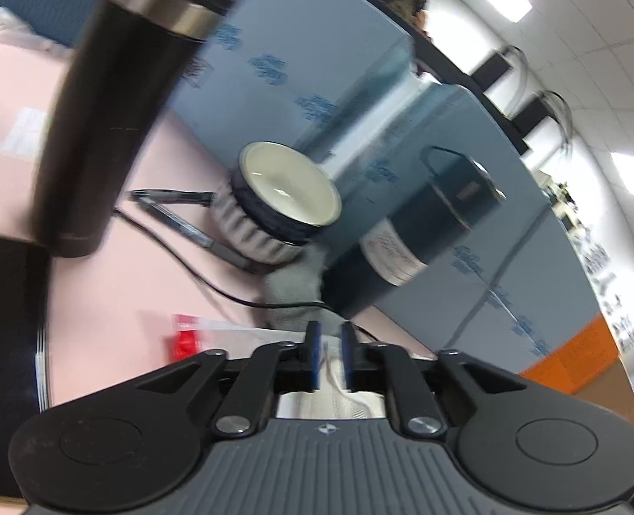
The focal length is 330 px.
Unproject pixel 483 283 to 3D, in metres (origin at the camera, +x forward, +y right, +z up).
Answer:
(0.414, 0.232, -0.037)

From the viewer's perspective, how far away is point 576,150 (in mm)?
3004

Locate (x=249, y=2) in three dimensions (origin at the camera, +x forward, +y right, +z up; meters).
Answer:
(0.329, -0.093, 0.335)

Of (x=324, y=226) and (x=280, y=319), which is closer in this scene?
(x=280, y=319)

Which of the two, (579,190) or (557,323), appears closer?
(557,323)

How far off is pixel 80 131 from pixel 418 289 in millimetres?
416

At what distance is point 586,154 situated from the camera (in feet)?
9.718

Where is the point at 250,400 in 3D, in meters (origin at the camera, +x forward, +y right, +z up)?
(0.069, -0.015, -0.033)

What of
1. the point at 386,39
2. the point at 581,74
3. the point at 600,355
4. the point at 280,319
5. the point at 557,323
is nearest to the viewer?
the point at 280,319

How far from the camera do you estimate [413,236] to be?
1.011 feet

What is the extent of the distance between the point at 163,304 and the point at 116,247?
0.200 feet

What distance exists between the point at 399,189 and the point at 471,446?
0.339m

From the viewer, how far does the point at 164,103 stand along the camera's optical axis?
0.157 meters

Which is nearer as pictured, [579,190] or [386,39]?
[386,39]

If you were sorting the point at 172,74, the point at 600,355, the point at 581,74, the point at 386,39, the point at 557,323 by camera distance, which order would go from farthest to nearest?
the point at 581,74 → the point at 600,355 → the point at 557,323 → the point at 386,39 → the point at 172,74

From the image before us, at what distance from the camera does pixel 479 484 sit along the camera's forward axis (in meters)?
0.041

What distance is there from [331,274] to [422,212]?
122 mm

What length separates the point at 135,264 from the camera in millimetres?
229

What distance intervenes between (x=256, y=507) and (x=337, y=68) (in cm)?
38.9

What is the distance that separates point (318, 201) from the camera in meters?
0.351

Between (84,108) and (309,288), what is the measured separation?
24.4cm

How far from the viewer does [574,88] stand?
229.2 centimetres

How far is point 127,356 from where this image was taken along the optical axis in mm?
180
